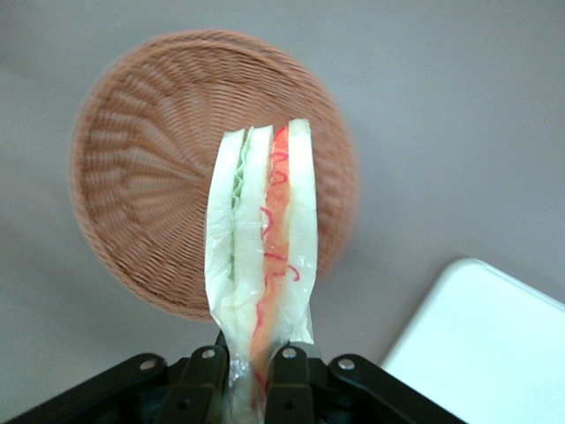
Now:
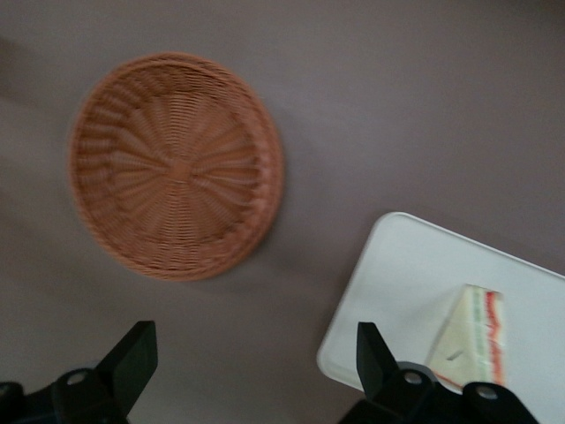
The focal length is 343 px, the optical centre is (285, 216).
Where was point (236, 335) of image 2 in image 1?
hidden
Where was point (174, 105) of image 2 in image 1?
[217, 98]
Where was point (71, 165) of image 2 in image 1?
[77, 164]
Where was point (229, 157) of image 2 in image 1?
hidden
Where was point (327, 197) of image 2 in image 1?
[394, 233]
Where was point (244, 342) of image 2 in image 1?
hidden
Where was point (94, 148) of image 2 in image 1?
[107, 143]
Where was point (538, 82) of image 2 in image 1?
out of view
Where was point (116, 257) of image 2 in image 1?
[129, 285]
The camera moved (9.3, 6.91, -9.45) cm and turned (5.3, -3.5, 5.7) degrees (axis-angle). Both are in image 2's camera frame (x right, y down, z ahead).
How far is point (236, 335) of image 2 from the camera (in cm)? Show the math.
In image 1: hidden, so can't triangulate
Estimated depth ≈ 51.8 cm
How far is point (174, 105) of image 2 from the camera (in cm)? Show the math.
In image 1: (217, 98)
Lens distortion: small
Corrected for the turn = (217, 98) rotated by (-5.3, 3.5, -5.7) degrees = (231, 139)
Disparity in x = 231 - 174 = 57 px
Pixels from centre = 231 - 285 = -54 px
Depth = (focal length × move right - pixels from centre × move ahead) / disparity = (343 × 9.3 - (-54) × (-9.45)) / 57 = (3189.9 - 510.3) / 57 = 2679.6 / 57 = 47.0 cm
